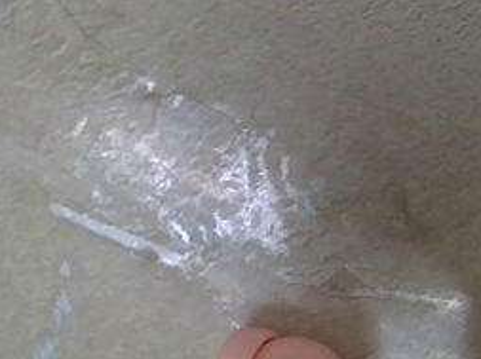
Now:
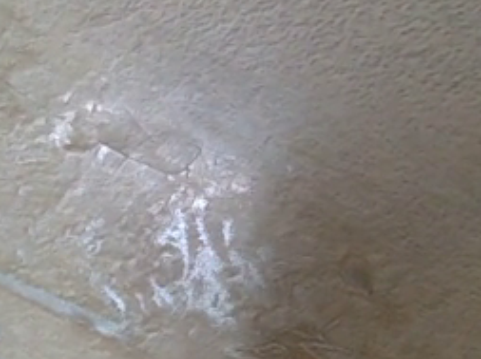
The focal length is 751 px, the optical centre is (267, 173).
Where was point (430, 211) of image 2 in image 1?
[460, 143]
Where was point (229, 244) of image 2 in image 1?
[285, 177]
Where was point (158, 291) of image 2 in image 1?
[220, 223]
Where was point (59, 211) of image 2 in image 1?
[135, 154]
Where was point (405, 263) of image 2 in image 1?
[438, 188]
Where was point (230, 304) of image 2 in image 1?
[284, 232]
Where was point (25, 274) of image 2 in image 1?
[99, 213]
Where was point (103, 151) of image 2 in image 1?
[178, 98]
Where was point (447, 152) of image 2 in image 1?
[476, 92]
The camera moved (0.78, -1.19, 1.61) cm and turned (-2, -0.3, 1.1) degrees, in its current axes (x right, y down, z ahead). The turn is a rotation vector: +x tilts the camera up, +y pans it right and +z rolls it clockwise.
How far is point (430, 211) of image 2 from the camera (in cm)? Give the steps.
Same point in image 1: (460, 143)
Lens distortion: small
Without the rotation = (460, 143) rotated by (2, 0.3, -1.1) degrees = (464, 113)
Disparity in y = 113 - 211 = -98 px
Pixels from centre = 113 - 173 = -60 px
Depth = (focal length * move down - pixels from centre * move ahead) / disparity = (751 * (-1.19) - (-60) * 1.61) / (-98) = (-893.69 - (-96.6)) / (-98) = -797.09 / (-98) = 8.1 cm
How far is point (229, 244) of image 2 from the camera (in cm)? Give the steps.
Same point in image 1: (285, 177)
Lens distortion: small
Without the rotation = (285, 177) rotated by (2, 0.3, -1.1) degrees = (289, 150)
Disparity in y = 150 - 244 = -94 px
Pixels from centre = 150 - 173 = -23 px
Depth = (focal length * move down - pixels from centre * move ahead) / disparity = (751 * (-1.19) - (-23) * 1.61) / (-94) = (-893.69 - (-37.03)) / (-94) = -856.66 / (-94) = 9.1 cm
